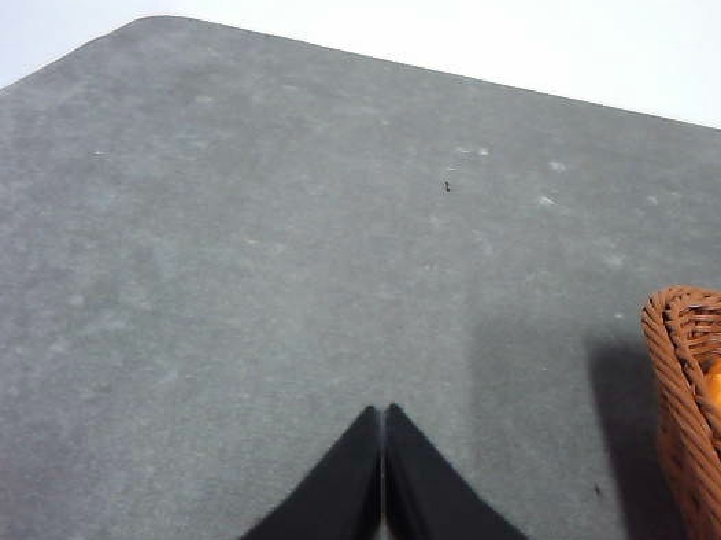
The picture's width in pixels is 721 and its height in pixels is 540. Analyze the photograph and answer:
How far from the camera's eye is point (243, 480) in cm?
24.5

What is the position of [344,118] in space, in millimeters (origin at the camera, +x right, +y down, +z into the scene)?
(-14, -135, 555)

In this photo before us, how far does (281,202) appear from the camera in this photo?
1.380ft

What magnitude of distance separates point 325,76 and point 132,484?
1.620ft

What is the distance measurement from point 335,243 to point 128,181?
0.461 ft

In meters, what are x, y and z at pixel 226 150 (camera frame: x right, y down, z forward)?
(-0.099, -0.089, 0.470)

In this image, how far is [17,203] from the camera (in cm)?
37.1

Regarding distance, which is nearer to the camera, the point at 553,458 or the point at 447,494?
the point at 447,494

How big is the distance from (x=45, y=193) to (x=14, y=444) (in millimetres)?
189

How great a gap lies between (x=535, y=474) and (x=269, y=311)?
0.501 ft

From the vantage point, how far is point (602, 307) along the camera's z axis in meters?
0.378

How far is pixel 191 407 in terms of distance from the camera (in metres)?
0.269

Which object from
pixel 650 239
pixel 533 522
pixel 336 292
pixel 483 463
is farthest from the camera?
pixel 650 239

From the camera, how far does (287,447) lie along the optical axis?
0.260m

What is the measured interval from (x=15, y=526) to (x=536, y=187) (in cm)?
41.7

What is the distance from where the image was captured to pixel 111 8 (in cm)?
74.0

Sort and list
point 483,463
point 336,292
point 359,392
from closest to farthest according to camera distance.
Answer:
point 483,463 < point 359,392 < point 336,292

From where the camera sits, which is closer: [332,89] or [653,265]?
[653,265]

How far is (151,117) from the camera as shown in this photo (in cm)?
49.4

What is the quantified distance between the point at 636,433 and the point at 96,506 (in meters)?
0.236

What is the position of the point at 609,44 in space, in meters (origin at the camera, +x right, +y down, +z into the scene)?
(0.274, -0.249, 0.678)

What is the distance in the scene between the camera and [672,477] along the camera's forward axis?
25.7cm

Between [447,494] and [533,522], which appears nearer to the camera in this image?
[447,494]
